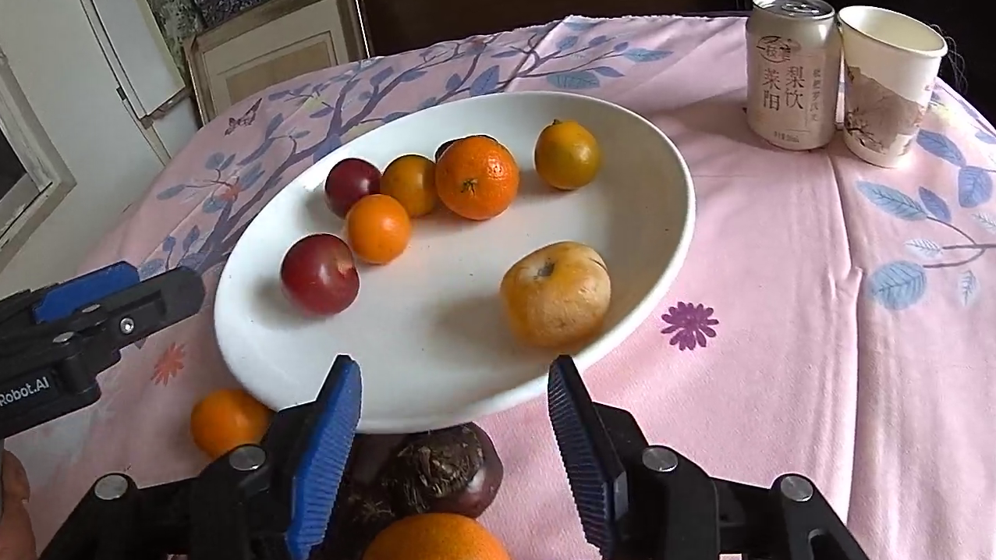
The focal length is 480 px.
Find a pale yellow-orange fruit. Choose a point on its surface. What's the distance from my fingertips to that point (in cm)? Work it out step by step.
Where the fingertips would meet: at (460, 379), depth ≈ 12.9 cm
Pale yellow-orange fruit: at (553, 293), depth ≈ 17.1 cm
Ahead = object depth - fingertip depth = 17.1 - 12.9 = 4.2 cm
Right of the fingertips ≈ 3.4 cm
Down from the fingertips ≈ -2.0 cm
Total distance = √(ahead² + right² + down²) = √(4.2² + 3.4² + (-2.0)²) = 5.8 cm
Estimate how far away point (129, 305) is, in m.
0.134
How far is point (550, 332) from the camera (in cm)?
17.1
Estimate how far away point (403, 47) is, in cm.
111.9
